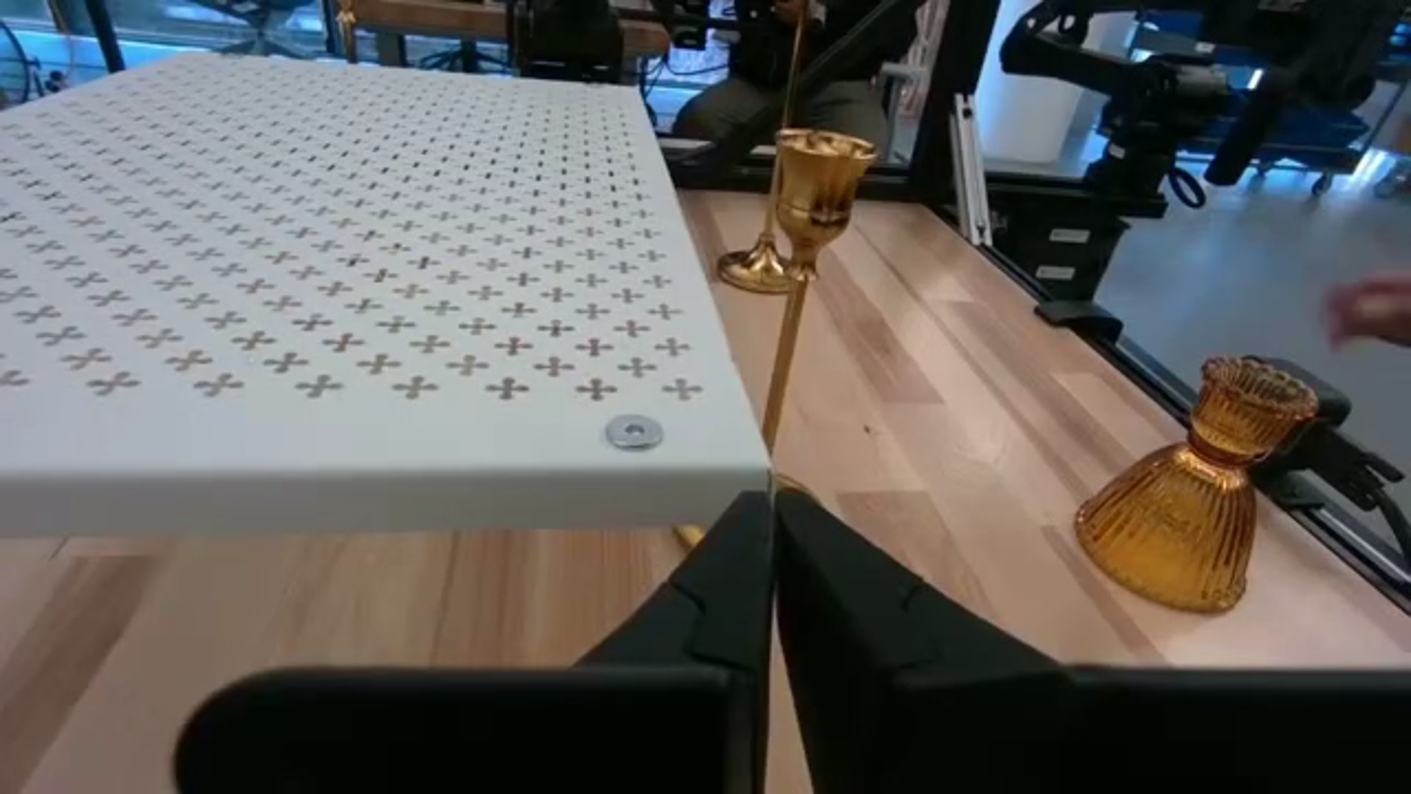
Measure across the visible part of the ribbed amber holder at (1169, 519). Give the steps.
Actual span: about 10.7 cm
Opposite edges: (1144, 594), (1236, 360)
Span in pixels = sqrt((1236 - 1144)^2 + (594 - 360)^2) = 251 px
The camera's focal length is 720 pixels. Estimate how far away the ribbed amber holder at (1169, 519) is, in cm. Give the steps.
Depth = focal length * actual span / span in pixels = 720 * 10.7 / 251 = 30.7 cm
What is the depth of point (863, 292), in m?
0.550
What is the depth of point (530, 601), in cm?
27.3
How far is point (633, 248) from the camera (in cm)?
19.6
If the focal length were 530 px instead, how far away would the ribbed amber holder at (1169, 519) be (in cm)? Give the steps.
Depth = focal length * actual span / span in pixels = 530 * 10.7 / 251 = 22.6 cm
